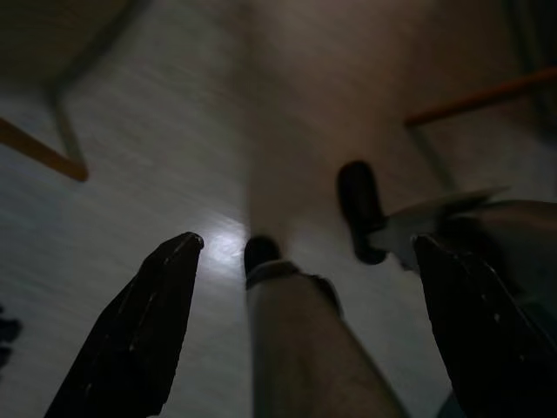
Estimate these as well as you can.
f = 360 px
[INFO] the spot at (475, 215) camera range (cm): 29.3
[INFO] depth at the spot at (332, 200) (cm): 62.5
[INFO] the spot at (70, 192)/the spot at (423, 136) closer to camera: spot at (70, 192)
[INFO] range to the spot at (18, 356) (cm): 55.7
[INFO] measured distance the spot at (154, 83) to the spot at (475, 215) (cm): 49.0
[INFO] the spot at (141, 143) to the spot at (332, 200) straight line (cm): 32.9
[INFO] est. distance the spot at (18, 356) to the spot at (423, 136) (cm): 77.4
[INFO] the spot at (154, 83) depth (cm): 55.5
